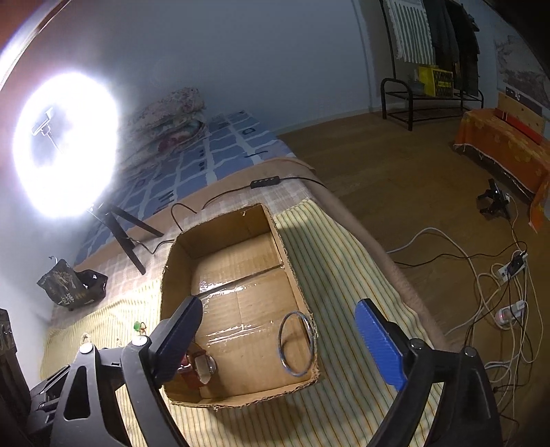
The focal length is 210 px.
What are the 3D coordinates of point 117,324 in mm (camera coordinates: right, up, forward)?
(-319, -171, 309)

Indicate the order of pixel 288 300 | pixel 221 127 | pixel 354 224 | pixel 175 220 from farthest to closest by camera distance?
pixel 221 127 → pixel 175 220 → pixel 354 224 → pixel 288 300

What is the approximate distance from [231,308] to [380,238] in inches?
23.90

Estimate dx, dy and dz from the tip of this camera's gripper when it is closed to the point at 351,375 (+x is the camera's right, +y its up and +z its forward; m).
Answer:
(0.082, -0.114, 0.058)

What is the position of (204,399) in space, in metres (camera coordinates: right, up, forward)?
(-0.091, -0.201, 0.198)

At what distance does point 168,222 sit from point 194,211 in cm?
8.0

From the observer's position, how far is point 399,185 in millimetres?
847

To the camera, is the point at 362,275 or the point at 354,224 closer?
the point at 362,275

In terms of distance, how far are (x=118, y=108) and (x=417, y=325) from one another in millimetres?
1863

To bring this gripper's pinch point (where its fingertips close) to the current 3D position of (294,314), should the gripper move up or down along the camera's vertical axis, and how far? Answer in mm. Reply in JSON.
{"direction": "down", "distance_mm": 56}

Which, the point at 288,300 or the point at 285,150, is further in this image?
the point at 285,150

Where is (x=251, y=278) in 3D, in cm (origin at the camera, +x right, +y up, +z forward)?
(-3.7, -5.7, 30.4)

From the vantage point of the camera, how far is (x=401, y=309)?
22.0 cm

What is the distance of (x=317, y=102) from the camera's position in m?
1.47

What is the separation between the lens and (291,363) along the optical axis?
0.686 feet

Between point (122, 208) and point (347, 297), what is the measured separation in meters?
0.90

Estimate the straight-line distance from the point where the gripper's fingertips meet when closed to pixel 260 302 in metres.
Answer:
0.16

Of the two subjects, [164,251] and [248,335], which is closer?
[248,335]

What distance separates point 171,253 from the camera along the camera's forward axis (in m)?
0.31

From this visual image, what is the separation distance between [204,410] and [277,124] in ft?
5.76

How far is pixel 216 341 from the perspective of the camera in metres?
0.25

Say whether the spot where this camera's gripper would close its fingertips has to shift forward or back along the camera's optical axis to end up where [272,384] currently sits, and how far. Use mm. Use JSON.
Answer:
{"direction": "forward", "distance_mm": 68}

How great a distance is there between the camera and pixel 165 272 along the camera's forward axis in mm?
281

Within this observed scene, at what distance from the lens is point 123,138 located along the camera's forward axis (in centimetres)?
79.1

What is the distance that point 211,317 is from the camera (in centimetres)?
27.7

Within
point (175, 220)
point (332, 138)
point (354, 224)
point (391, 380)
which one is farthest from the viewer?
point (332, 138)

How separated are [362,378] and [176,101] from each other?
3.855 feet
